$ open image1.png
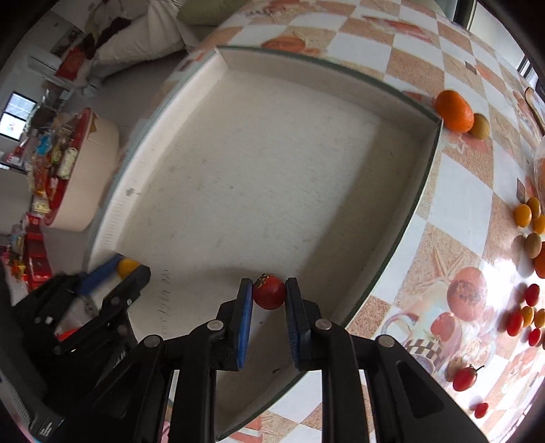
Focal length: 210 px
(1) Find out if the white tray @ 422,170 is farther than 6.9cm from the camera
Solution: yes
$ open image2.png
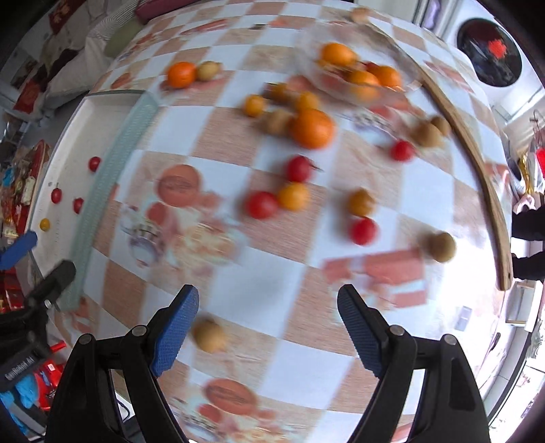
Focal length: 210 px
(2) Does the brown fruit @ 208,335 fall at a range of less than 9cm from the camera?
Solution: no
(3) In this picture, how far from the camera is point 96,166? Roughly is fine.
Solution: 19cm
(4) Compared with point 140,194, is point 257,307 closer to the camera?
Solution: yes
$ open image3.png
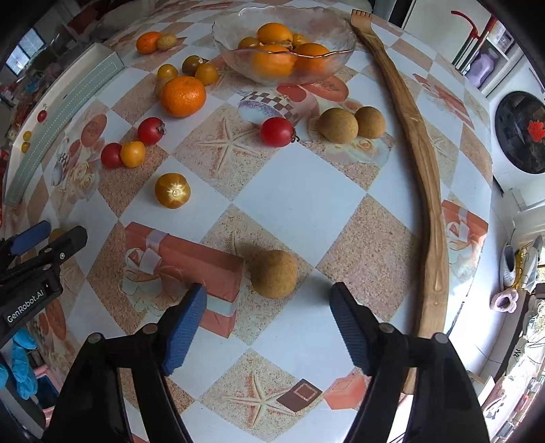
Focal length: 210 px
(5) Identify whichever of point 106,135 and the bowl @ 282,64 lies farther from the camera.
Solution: point 106,135
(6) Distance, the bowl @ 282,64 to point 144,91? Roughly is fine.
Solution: 15cm
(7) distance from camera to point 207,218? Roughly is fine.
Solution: 13cm
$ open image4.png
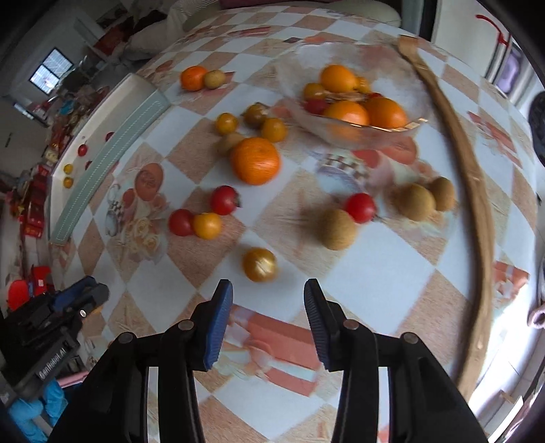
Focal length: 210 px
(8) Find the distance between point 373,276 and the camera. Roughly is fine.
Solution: 13cm
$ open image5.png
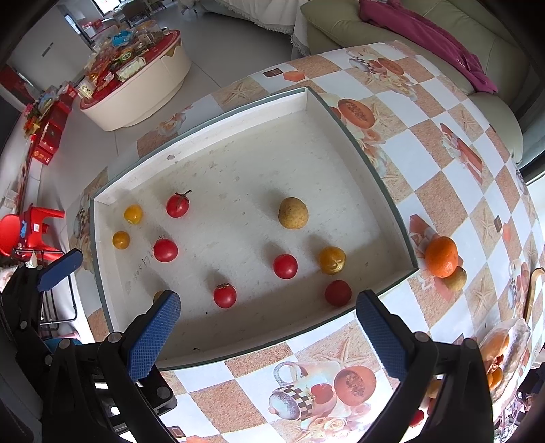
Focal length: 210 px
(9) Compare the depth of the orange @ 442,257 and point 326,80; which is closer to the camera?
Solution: the orange @ 442,257
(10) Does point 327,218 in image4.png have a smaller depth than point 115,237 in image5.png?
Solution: yes
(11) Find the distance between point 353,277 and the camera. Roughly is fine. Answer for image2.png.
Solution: 15cm
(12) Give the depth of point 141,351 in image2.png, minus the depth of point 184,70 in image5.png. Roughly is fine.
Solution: -84cm
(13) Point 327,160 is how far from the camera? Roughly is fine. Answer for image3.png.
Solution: 14cm
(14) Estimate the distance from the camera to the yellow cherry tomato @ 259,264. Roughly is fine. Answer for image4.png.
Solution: 13cm
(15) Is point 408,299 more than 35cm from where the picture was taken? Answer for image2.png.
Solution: no
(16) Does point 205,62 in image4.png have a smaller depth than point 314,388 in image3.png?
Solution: no
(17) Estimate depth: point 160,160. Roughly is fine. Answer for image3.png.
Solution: 14cm
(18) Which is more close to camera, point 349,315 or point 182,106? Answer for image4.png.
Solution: point 349,315
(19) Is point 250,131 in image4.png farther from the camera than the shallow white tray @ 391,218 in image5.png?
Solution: yes
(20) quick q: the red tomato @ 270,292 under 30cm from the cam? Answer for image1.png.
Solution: yes
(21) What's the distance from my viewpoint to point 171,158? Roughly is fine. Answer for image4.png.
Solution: 20cm
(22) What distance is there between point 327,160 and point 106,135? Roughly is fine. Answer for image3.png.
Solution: 21cm
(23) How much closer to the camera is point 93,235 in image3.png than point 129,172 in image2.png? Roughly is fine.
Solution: 6cm
